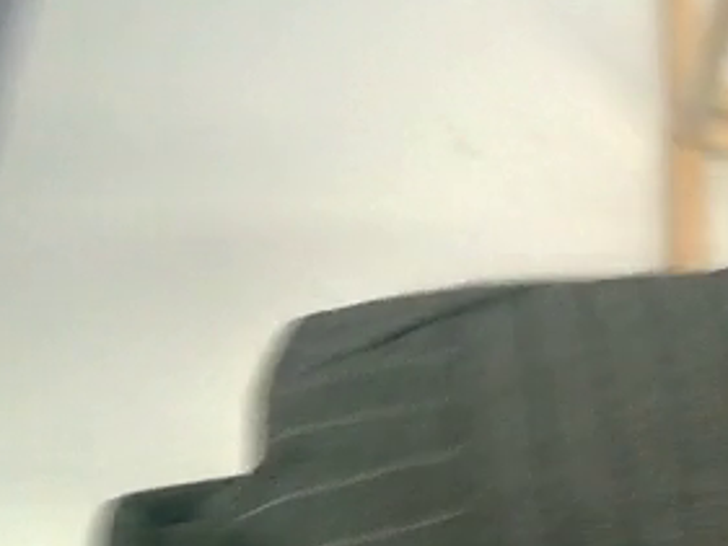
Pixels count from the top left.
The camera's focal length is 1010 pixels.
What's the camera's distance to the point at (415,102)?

20.7 inches.

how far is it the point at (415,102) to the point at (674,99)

5.1 inches.

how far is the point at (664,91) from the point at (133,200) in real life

10.6 inches.

